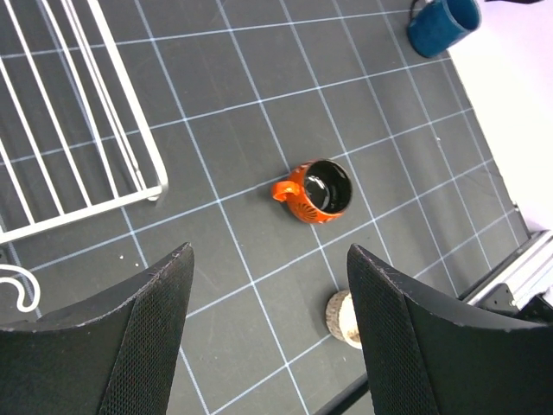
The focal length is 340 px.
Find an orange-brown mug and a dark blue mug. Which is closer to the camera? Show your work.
Orange-brown mug: pixel (317, 190), depth ≈ 45.3 cm
Dark blue mug: pixel (444, 22), depth ≈ 55.7 cm
Compare the depths: 45.3 < 55.7
Closer to the camera: orange-brown mug
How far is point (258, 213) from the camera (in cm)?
43.3
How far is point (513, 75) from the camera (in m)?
0.64
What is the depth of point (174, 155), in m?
0.40
